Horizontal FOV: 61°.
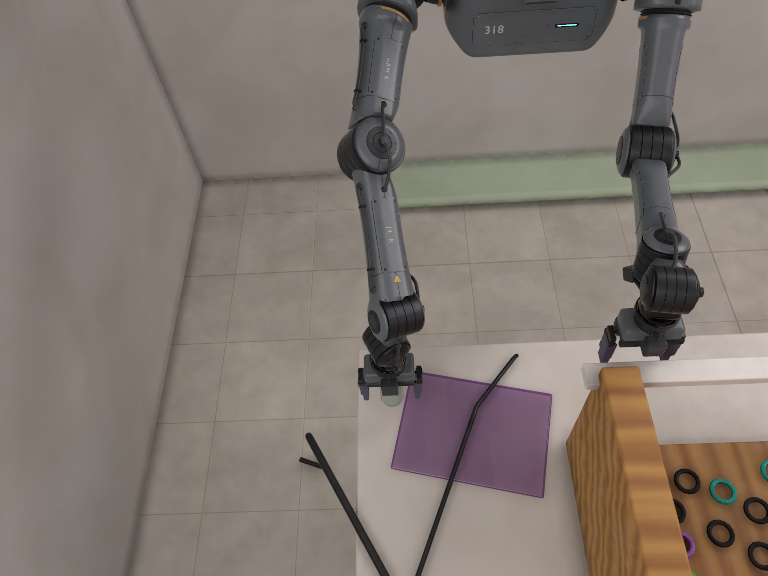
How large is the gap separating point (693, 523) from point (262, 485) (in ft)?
4.234

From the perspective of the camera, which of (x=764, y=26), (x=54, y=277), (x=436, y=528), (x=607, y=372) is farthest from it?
(x=764, y=26)

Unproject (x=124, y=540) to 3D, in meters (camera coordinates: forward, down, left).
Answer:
(1.907, 0.742, 0.763)

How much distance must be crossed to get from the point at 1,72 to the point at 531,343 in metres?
1.307

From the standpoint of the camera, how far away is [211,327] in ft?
7.794

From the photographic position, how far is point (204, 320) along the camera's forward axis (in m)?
2.394

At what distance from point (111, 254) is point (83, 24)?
25.31 inches

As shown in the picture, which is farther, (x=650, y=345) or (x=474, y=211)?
(x=474, y=211)

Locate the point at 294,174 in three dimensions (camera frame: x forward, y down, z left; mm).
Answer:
(2763, -483, 381)

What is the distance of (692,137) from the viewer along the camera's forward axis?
2.618 m

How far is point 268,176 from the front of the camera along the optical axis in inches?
109.07

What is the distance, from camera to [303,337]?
7.639 feet

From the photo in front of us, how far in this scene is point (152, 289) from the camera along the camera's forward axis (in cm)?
219.7

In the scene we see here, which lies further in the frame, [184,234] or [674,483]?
[184,234]

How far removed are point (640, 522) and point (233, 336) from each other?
5.629 ft

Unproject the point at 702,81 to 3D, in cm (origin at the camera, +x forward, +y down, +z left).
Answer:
(238.8, -76.0, -117.2)

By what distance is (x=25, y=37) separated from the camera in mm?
1520

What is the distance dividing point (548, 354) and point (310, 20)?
4.631ft

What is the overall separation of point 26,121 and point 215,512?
1227 mm

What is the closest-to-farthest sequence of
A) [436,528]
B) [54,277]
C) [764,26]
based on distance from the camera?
[436,528]
[54,277]
[764,26]

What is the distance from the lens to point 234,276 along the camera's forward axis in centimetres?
249.8

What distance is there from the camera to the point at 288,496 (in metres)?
2.015

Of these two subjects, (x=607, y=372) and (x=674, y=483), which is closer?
(x=607, y=372)
